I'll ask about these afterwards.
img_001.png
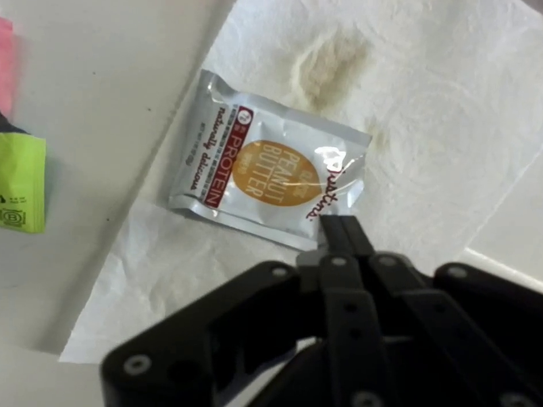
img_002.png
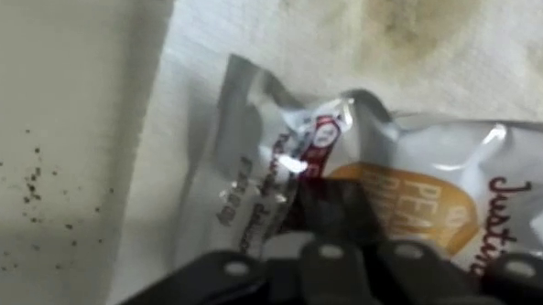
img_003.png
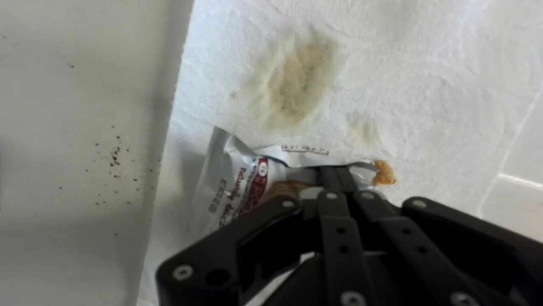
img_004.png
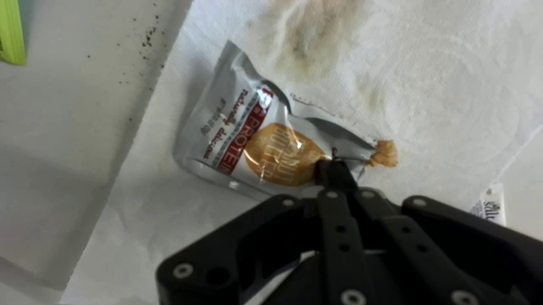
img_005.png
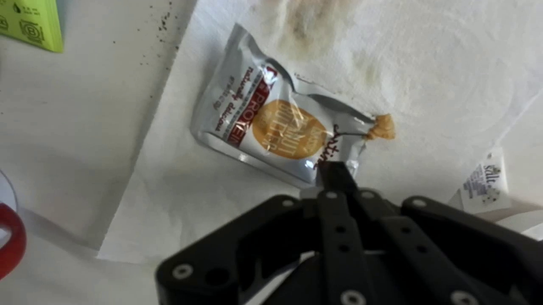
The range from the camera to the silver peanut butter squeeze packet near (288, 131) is 7.1 in.
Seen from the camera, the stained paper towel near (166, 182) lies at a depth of 8.0 in.
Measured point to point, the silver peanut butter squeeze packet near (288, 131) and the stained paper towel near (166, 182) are 3.5 in apart.
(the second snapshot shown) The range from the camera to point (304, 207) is 6.3 in.
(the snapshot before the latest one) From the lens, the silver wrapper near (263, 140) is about 5.9 in away.
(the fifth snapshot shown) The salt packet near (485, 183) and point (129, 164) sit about 8.7 in from each other.
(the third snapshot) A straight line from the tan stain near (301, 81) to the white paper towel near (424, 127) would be 2.8 in long.
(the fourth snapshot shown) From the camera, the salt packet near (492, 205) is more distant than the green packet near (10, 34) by 1.0 in.
